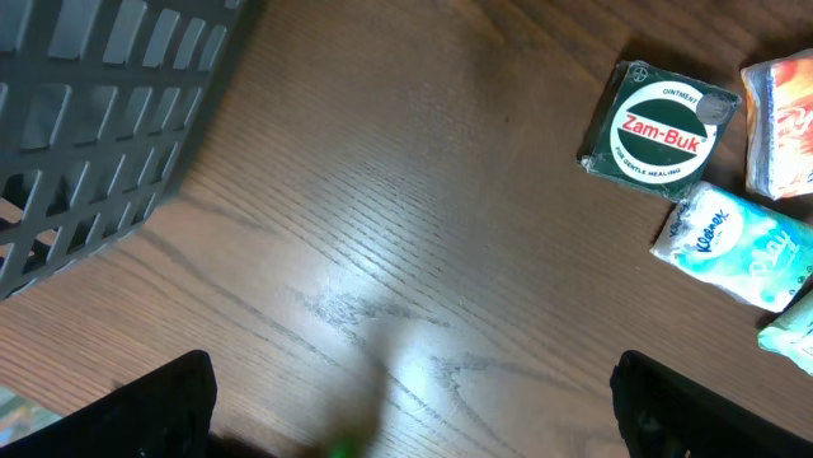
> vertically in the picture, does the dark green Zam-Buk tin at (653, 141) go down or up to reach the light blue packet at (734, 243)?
Down.
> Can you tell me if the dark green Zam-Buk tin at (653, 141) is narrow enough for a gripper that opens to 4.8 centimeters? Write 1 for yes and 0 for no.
0
